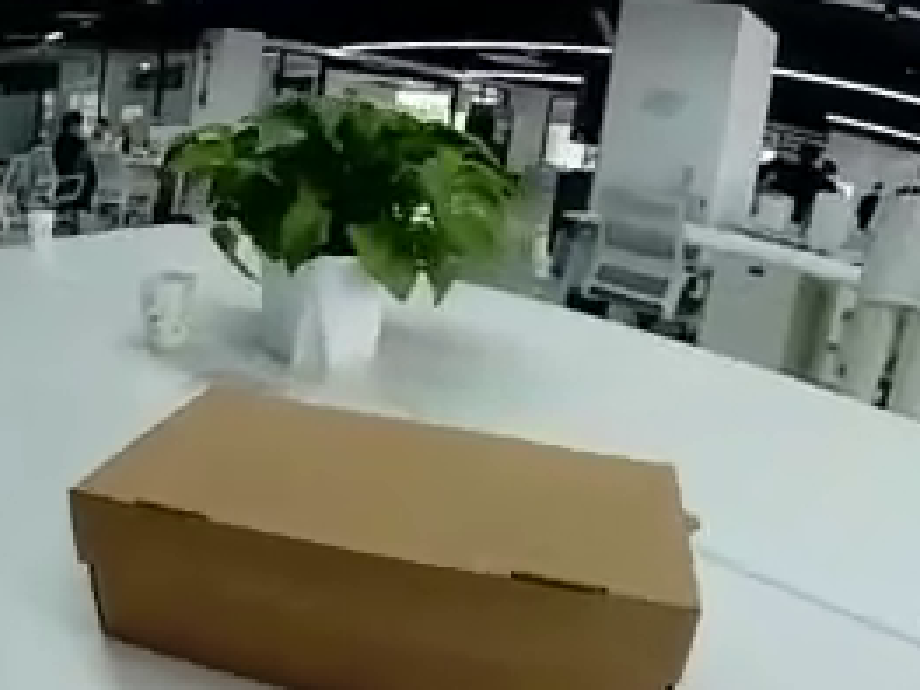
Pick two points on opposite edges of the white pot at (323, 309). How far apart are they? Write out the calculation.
Physical size ≈ 13.3 cm
Edge pixels: (264, 315), (379, 315)
Size in the image = 379 − 264 = 115 px
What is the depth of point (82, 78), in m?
5.470
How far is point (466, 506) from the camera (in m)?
0.353
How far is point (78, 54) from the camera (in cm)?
539.7
